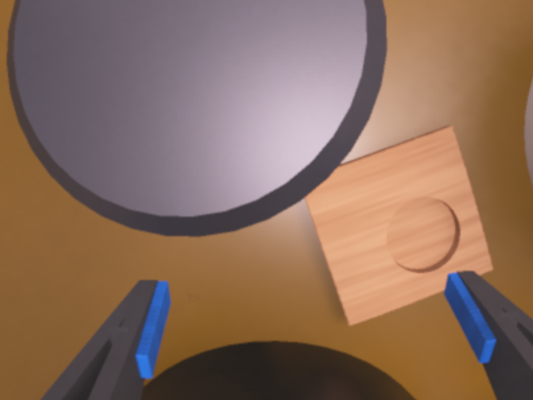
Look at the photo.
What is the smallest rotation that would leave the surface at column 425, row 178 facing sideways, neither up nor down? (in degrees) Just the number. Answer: 90
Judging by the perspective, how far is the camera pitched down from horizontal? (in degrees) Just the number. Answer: 82
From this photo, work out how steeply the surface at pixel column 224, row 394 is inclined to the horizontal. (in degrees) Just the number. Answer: 85
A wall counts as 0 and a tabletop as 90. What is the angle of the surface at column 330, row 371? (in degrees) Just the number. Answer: 8
